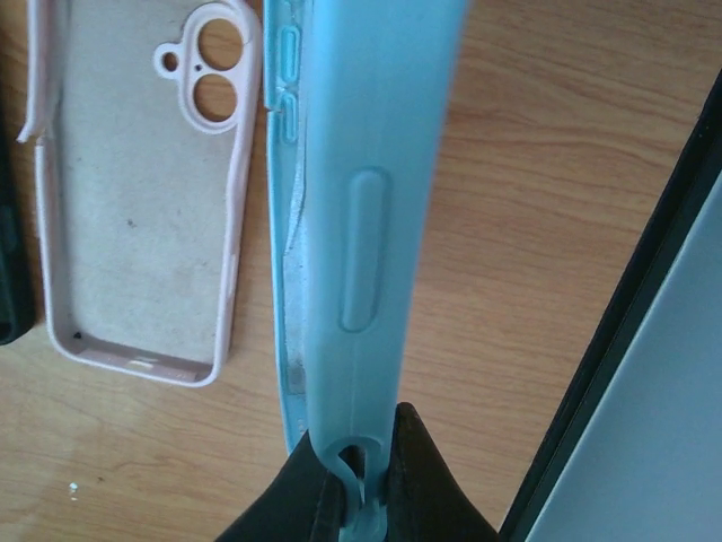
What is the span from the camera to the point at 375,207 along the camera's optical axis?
2.03 inches

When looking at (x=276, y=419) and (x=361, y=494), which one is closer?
(x=361, y=494)

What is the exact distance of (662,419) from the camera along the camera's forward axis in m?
0.20

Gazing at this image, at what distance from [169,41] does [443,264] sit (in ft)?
0.42

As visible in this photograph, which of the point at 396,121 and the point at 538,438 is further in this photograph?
the point at 538,438

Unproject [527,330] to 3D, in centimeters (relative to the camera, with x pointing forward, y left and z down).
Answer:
(18.6, -7.0, 2.6)

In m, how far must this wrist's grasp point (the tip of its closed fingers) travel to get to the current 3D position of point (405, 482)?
0.03

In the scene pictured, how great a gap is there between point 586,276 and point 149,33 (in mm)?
185

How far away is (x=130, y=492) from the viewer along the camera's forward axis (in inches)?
9.14

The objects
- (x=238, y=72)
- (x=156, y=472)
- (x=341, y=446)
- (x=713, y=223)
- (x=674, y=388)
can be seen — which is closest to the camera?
(x=341, y=446)

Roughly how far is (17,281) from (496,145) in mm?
200

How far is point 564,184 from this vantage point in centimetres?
16.4

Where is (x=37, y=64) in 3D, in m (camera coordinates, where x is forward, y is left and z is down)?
(0.157, 0.116, -0.073)

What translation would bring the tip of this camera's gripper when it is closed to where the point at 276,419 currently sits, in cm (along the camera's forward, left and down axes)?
(11.4, 4.1, 3.9)

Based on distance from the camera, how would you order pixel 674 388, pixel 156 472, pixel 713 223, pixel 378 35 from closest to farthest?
pixel 378 35, pixel 713 223, pixel 674 388, pixel 156 472

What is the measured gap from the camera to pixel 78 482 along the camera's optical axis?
23.1 cm

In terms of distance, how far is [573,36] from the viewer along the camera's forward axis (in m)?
0.15

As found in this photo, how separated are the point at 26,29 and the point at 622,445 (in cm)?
30.3

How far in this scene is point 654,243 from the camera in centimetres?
17.4

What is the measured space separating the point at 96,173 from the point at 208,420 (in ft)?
0.40

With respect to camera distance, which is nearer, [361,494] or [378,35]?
[378,35]

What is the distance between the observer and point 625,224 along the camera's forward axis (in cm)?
16.8

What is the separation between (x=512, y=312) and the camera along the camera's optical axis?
183mm

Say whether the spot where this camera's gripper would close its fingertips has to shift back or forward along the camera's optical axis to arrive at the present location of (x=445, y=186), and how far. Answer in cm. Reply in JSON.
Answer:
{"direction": "forward", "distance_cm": 7.1}

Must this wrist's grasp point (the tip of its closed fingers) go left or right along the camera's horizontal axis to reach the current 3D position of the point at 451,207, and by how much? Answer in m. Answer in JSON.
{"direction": "right", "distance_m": 0.033}

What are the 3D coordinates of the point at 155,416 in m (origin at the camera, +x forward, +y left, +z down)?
(0.213, 0.100, 0.071)

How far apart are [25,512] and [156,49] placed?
0.26 meters
